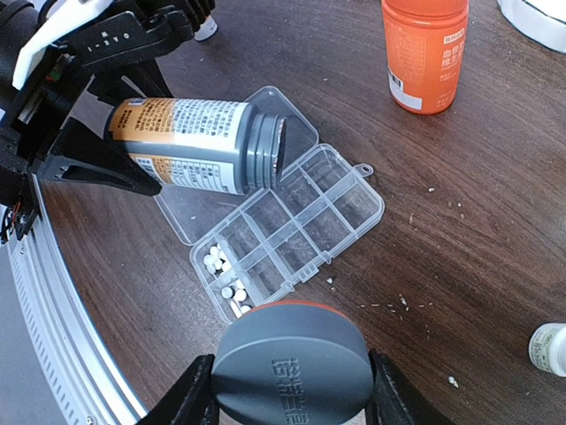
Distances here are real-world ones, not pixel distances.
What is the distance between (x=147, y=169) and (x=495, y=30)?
12.64 inches

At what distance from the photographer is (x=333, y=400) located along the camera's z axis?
0.08m

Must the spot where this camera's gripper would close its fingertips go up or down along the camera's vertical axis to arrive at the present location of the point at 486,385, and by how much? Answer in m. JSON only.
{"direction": "down", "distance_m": 0.052}

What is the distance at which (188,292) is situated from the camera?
0.711ft

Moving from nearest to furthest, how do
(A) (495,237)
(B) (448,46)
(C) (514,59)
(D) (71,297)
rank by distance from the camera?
(B) (448,46)
(A) (495,237)
(C) (514,59)
(D) (71,297)

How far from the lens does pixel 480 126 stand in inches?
7.28

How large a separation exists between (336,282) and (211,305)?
0.303ft

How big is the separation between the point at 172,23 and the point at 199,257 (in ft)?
0.55

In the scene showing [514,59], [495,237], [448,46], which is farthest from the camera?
[514,59]

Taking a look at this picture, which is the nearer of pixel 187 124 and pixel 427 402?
pixel 427 402

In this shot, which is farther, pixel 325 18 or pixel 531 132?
pixel 325 18

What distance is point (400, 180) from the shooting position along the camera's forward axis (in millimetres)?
193

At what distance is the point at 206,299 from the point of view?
0.21m

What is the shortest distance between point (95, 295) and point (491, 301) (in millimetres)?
334

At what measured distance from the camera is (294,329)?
7.5 centimetres

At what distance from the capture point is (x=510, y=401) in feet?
0.40

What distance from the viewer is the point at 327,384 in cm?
7.6

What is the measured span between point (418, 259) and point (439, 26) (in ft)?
0.45

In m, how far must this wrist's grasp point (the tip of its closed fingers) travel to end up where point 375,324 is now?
0.10

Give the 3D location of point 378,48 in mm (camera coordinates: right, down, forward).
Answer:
(83, -146, 236)

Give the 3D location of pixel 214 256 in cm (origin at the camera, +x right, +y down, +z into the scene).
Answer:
(-5.3, 3.4, 21.4)

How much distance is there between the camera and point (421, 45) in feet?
0.46

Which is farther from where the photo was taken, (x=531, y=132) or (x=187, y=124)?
(x=531, y=132)

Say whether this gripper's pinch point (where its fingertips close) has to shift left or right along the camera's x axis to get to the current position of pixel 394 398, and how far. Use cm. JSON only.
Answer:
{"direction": "right", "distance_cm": 2.7}

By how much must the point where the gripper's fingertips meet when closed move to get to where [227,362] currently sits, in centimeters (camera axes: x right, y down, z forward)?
(-1.8, -1.2, -1.7)

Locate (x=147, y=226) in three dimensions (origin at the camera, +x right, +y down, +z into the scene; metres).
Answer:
(-0.127, 0.015, 0.252)

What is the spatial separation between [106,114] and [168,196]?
0.669ft
